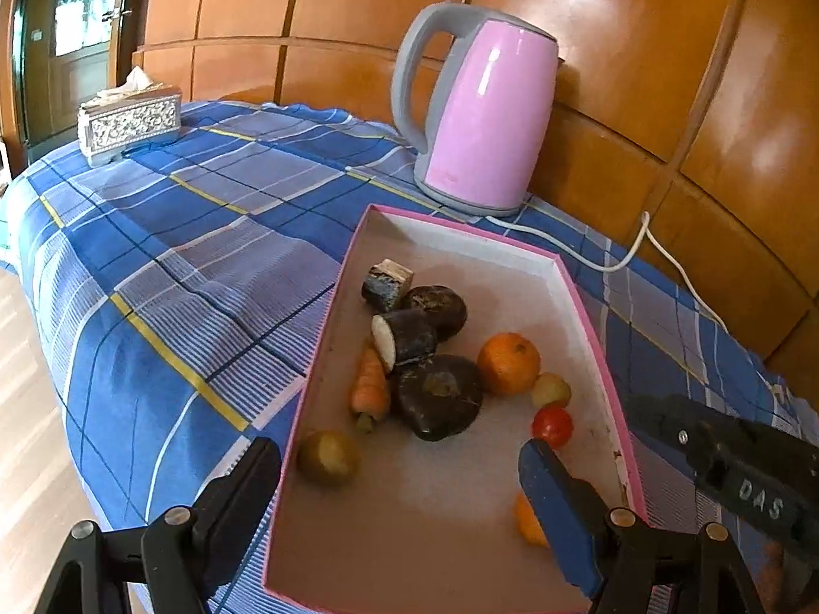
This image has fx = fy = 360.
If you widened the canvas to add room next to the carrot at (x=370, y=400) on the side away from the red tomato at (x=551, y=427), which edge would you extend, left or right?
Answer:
Left.
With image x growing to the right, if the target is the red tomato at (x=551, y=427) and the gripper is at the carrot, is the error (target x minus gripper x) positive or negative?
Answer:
Positive.
